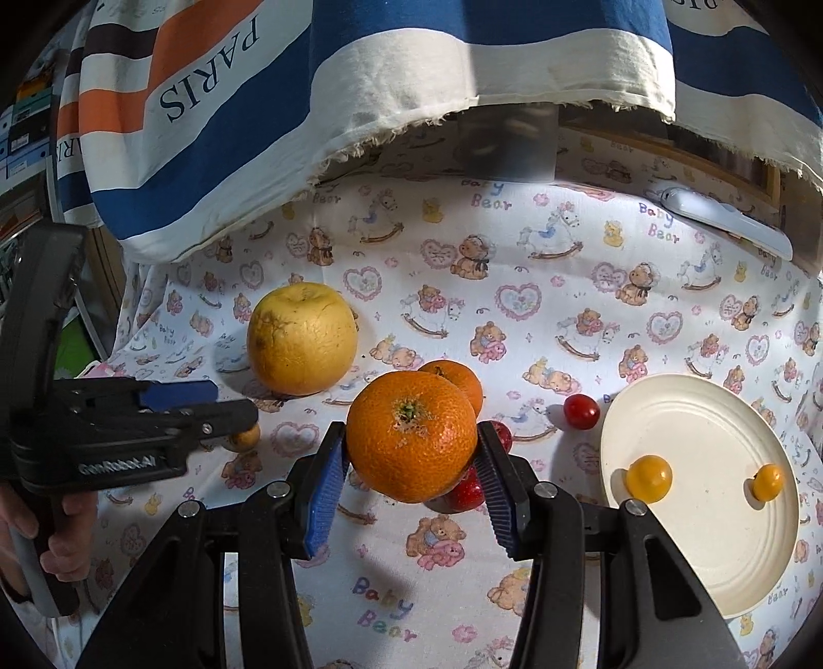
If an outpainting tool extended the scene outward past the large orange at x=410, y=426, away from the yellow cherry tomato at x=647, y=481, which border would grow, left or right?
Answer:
left
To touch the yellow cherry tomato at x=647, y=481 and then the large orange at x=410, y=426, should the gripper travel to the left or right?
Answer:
left
